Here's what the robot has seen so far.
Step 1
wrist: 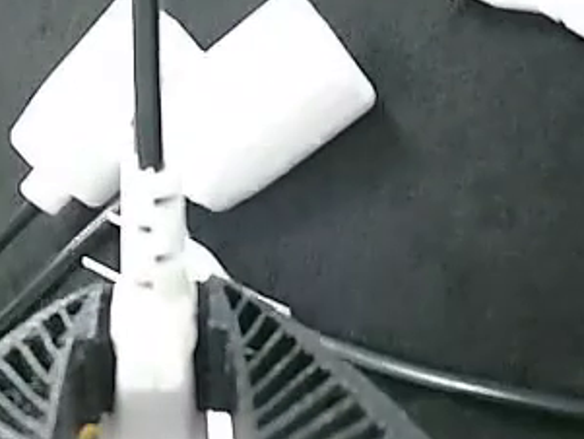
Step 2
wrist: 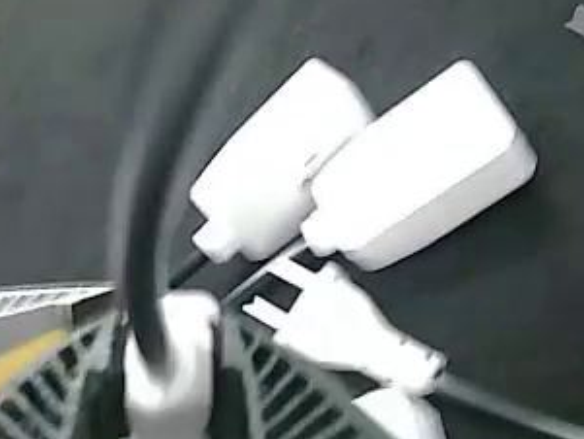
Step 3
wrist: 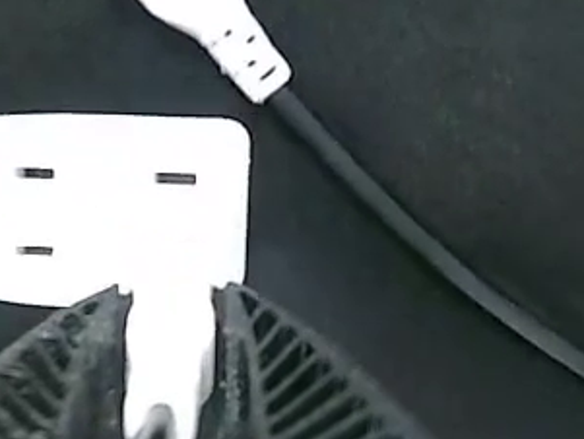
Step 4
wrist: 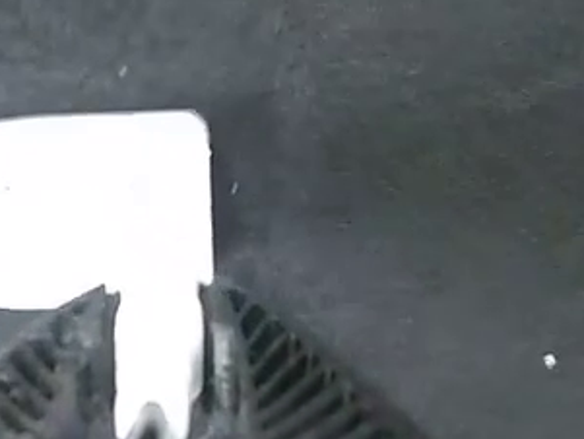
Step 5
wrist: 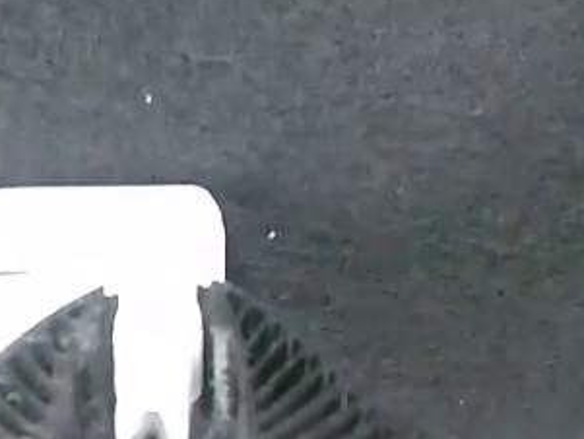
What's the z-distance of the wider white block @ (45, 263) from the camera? 12.7cm
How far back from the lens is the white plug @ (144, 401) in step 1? 12.1cm
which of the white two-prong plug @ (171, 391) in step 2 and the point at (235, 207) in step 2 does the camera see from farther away The point at (235, 207) in step 2
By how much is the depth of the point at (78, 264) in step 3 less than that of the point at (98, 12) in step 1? 9.8cm
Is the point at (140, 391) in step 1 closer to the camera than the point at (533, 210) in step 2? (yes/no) Yes
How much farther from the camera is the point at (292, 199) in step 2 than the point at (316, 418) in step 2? 12.9cm
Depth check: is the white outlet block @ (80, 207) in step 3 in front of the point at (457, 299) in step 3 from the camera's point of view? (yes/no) Yes
